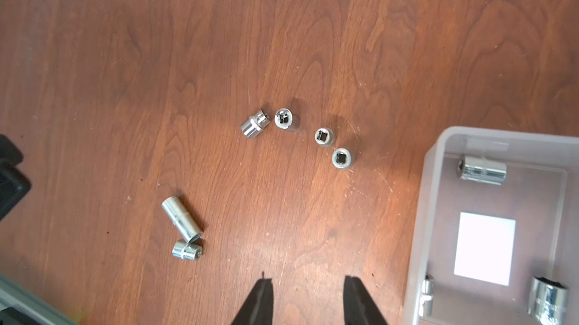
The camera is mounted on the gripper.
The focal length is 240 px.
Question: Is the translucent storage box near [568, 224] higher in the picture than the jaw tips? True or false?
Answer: True.

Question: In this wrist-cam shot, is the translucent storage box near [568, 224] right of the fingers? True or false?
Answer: true

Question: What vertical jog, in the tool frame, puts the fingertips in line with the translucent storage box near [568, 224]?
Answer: The gripper should go 2.6 centimetres down.

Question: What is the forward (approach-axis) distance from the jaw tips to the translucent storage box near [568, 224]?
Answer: About 6.9 centimetres along the axis.

